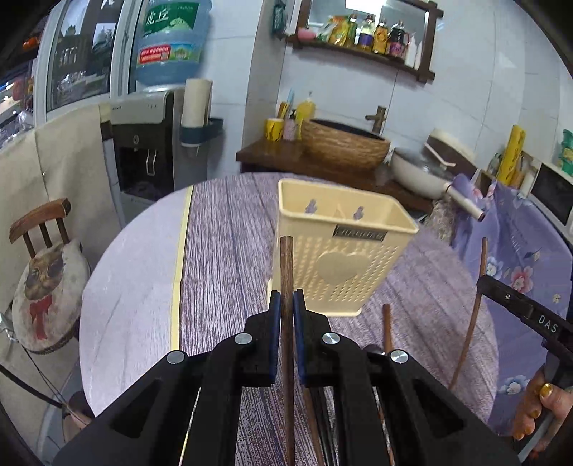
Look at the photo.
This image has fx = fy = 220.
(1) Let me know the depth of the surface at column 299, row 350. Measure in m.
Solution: 0.076
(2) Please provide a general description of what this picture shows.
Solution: The picture shows a kitchen-like room with white tiled walls, where a cream container stands on a cloth-covered table, with a wooden chair to the left and black gripper parts in the foreground.
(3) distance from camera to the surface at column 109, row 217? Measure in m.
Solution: 0.720
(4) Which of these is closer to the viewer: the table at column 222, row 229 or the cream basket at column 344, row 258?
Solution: cream basket
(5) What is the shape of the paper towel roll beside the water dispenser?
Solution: Cylindrical.
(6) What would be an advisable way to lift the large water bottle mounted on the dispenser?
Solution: Firmly, with both hands, keeping it steady.
